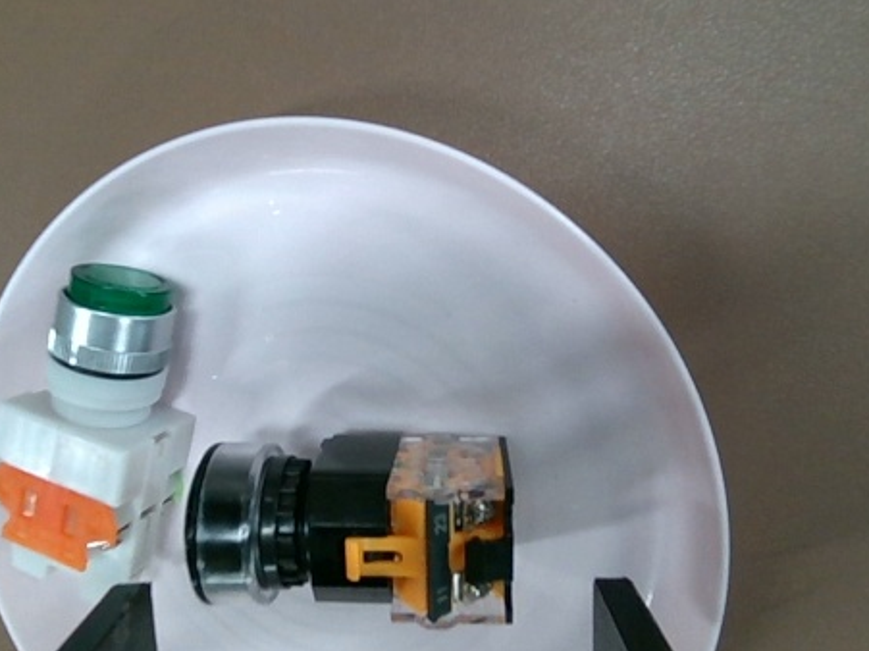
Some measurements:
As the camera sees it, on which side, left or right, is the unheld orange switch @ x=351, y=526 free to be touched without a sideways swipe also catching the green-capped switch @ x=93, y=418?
Right
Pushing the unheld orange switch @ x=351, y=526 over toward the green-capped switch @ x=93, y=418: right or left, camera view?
Left
